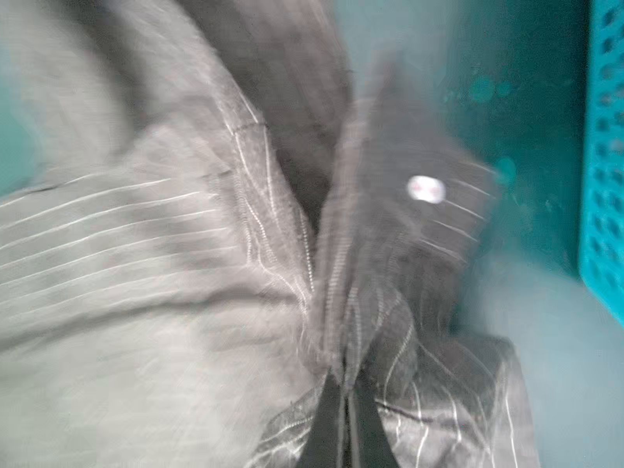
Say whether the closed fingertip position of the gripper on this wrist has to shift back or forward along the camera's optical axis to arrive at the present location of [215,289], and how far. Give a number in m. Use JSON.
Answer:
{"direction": "forward", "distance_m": 0.072}

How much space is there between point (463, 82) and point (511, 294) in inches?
4.65

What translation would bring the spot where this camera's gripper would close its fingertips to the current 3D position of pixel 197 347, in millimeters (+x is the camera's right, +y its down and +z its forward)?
(-81, 20, 83)

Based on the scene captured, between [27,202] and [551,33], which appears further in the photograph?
[27,202]

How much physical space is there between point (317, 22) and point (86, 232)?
0.587ft

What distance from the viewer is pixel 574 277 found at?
5.44 inches

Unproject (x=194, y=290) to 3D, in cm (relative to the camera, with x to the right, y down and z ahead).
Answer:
(-7.2, 3.2, 17.0)

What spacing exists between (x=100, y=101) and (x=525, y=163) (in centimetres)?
23.7

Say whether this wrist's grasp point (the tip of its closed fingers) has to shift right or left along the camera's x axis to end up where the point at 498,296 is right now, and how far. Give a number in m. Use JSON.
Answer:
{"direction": "right", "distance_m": 0.104}

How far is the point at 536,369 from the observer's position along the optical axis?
0.151 meters

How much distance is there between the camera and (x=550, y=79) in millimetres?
126

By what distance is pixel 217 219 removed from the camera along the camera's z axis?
15.5 cm

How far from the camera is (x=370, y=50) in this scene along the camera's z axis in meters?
0.140

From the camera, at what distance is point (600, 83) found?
11.0 cm

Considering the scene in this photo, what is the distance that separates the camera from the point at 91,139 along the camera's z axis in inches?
6.36

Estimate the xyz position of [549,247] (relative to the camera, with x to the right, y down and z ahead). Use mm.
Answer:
(137, 7, 139)

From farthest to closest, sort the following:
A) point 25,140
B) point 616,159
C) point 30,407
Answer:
point 30,407
point 25,140
point 616,159

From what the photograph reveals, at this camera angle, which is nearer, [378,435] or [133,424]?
[378,435]

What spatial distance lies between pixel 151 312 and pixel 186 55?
144mm

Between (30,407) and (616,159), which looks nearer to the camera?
(616,159)

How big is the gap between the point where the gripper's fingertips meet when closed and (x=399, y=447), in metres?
0.069

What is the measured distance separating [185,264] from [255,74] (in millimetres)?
111

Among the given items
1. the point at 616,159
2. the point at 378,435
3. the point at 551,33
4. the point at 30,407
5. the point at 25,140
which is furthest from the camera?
the point at 30,407

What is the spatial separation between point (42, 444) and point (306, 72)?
0.313 meters

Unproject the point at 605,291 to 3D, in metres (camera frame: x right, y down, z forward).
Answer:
(0.139, 0.025, 0.111)

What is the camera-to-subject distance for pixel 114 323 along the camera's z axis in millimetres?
186

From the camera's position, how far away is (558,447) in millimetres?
155
